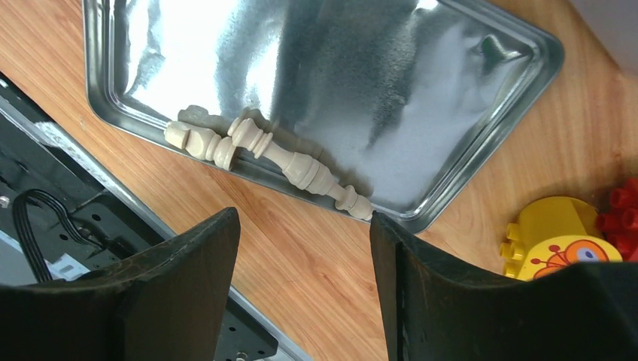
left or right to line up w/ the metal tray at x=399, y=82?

Right

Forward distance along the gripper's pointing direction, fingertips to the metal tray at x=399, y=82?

0.050 m

